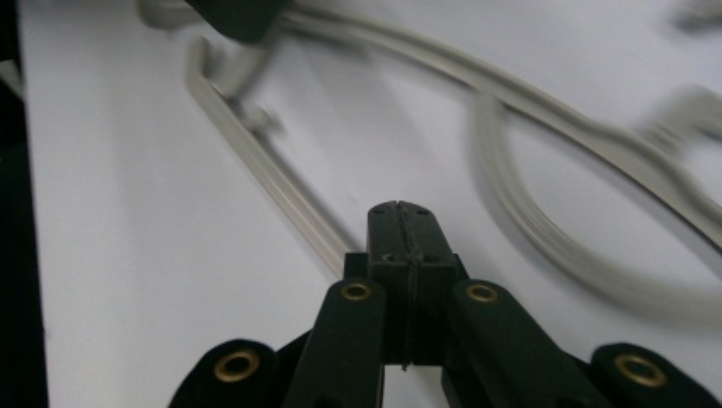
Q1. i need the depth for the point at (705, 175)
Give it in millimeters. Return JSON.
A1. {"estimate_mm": 126}

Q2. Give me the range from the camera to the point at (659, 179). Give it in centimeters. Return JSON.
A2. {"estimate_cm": 12.8}

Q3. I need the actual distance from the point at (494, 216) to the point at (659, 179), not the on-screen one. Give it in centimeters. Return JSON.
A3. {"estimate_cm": 5.8}

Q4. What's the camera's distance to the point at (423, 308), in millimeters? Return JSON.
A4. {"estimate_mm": 76}

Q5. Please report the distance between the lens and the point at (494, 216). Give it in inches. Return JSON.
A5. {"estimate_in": 5.2}

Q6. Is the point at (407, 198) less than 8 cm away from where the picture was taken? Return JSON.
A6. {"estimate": false}

